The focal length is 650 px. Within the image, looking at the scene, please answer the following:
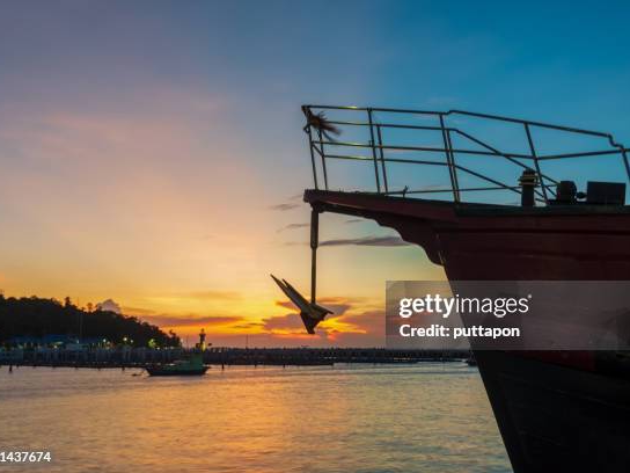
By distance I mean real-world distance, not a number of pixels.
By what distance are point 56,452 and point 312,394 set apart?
41584 mm

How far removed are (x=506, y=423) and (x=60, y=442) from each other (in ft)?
98.4

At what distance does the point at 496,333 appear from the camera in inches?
330

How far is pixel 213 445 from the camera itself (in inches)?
1273

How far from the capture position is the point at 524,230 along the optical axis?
807cm

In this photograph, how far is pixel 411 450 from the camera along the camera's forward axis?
29.8 meters

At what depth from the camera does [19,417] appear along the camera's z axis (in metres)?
44.7

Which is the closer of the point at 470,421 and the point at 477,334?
the point at 477,334

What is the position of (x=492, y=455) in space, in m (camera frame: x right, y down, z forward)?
(7.89, 9.69, 28.82)

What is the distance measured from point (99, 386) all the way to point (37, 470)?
189 feet

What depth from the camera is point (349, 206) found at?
30.4 ft

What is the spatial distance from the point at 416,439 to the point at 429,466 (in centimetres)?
783

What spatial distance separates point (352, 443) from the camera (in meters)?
32.8

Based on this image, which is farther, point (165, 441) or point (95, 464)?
point (165, 441)

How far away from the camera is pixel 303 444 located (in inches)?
1303

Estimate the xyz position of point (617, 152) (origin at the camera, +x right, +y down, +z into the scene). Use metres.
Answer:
(3.84, -1.06, 8.21)

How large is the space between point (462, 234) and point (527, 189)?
106 centimetres

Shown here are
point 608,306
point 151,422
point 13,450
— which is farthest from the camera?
point 151,422

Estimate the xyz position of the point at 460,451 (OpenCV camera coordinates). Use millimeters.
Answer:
(6692, 9891, 29914)

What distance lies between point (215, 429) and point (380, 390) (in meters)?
42.1

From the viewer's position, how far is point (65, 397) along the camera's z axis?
62.9 meters

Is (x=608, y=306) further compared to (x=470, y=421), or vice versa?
(x=470, y=421)

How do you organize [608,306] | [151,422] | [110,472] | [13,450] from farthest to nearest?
[151,422], [13,450], [110,472], [608,306]
